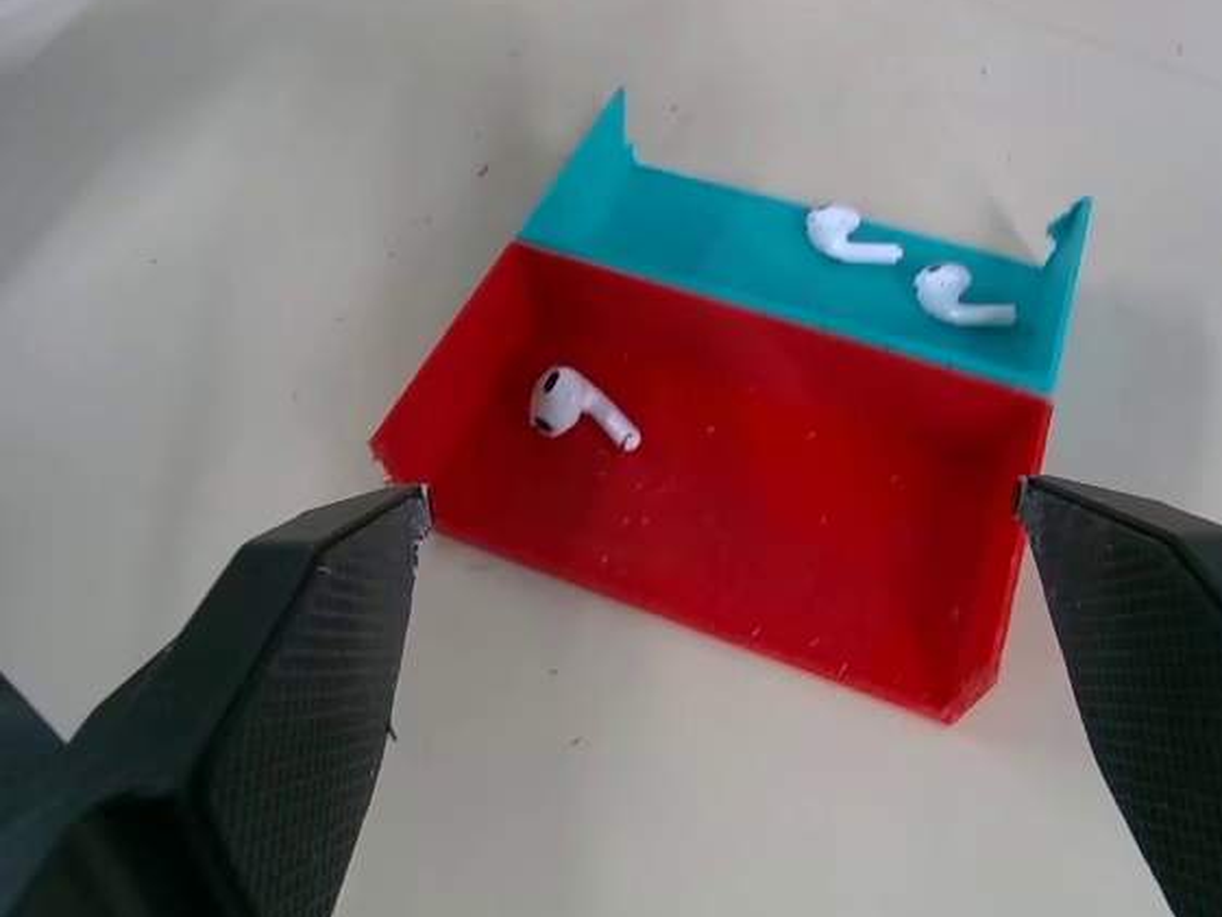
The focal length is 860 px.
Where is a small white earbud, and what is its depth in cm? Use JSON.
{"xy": [835, 223], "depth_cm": 27.6}
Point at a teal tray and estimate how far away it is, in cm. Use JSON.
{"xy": [732, 245], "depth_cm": 27.7}
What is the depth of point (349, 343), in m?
0.27
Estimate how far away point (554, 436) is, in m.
0.24
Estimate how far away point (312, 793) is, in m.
0.07
